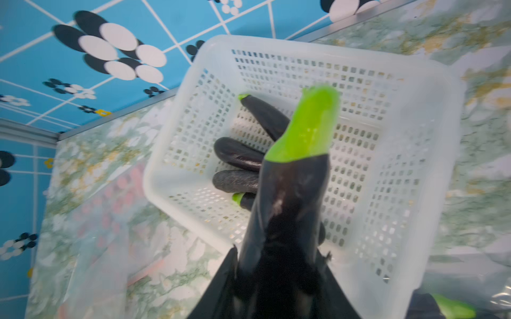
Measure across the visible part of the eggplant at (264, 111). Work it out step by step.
Physical size: about 3.4 cm
Opposite edges: (256, 119), (271, 105)
Apparent size = sqrt((271 - 256)^2 + (119 - 105)^2) = 21 px
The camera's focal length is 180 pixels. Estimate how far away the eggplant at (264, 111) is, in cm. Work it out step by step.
Depth = focal length * physical size / apparent size = 180 * 3.4 / 21 = 29.1 cm
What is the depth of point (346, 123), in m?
0.295
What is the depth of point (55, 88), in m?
0.427
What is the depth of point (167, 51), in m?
0.381
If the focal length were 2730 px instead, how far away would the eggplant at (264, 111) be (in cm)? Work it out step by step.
Depth = focal length * physical size / apparent size = 2730 * 3.4 / 21 = 442.0 cm
